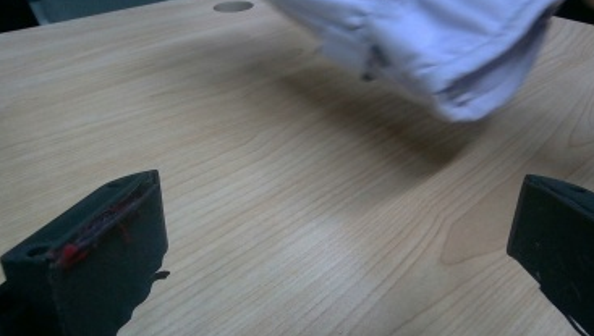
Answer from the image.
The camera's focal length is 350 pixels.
Is the point at [96, 159] in excess of 9 cm from the lens? Answer yes or no.
yes

Nearer to camera: the point at [67, 41], or the point at [59, 209]?
point at [59, 209]

Depth reading at the point at [337, 239]? (in centimeters) Digits only.
15.8

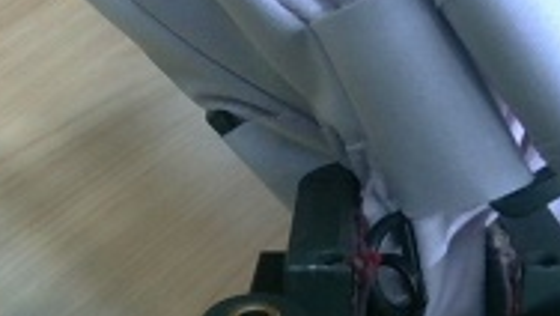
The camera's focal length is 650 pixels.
Is the point at [299, 257] in excess of 12 cm from the lens? Answer yes or no.
no

Nearer to camera: the point at [311, 296], or the point at [171, 216]?
point at [311, 296]

Depth reading at the point at [448, 156]? (in centimeters) Digits only.
7.6

